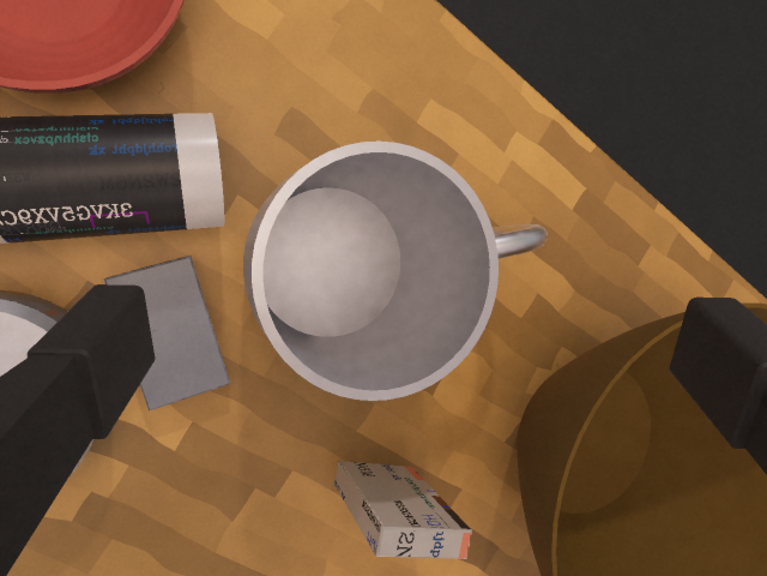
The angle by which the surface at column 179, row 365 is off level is 0 degrees.
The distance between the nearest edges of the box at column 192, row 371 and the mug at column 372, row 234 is 20 millimetres.
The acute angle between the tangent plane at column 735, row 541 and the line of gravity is 25 degrees.
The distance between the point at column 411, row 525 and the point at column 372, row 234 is 135 millimetres.
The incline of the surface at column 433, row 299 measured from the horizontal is 87 degrees.
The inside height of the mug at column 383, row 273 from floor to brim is 83 millimetres.
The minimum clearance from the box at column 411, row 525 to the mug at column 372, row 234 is 55 millimetres.
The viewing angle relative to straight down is 19 degrees.
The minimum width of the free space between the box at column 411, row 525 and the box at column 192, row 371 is 71 millimetres.
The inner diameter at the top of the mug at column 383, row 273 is 85 millimetres.
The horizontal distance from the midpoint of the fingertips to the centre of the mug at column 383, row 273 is 21 millimetres.
